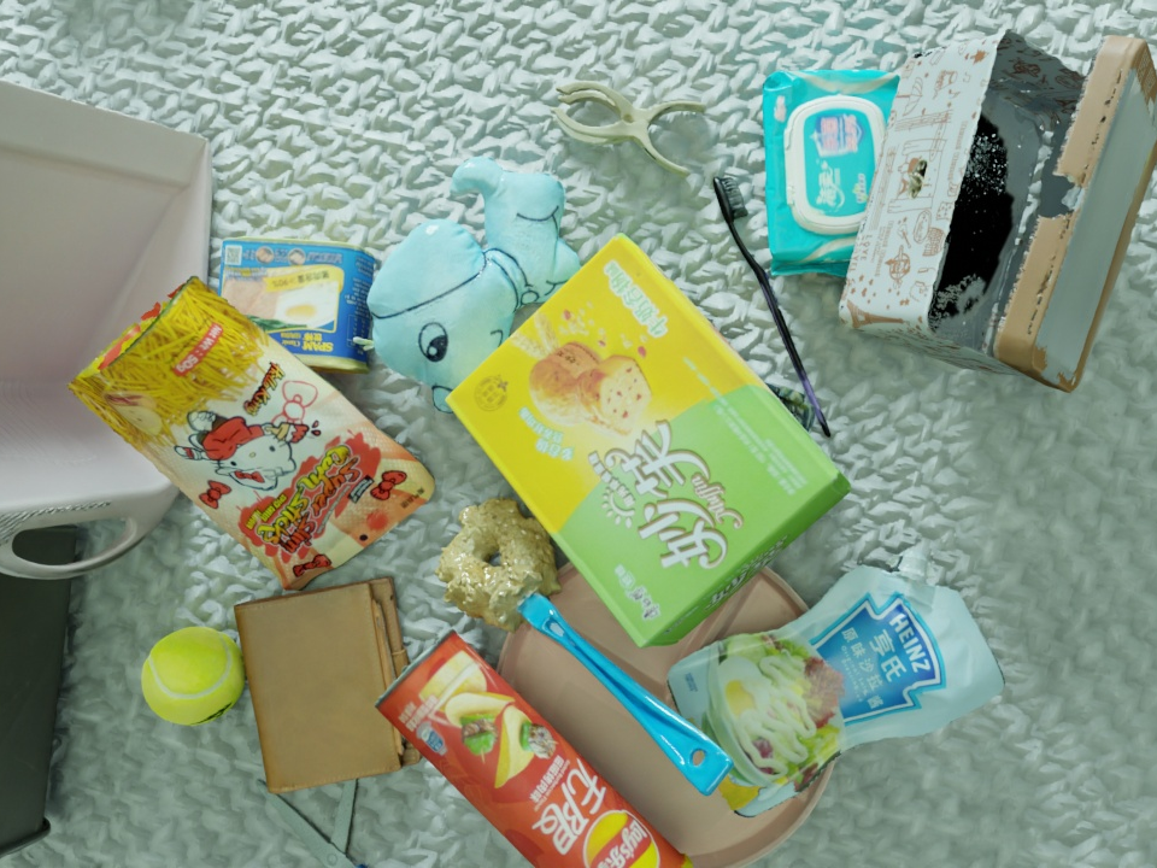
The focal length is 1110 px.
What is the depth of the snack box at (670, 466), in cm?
68.7
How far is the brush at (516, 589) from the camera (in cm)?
68.0
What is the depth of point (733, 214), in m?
0.725
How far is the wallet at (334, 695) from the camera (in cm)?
75.0
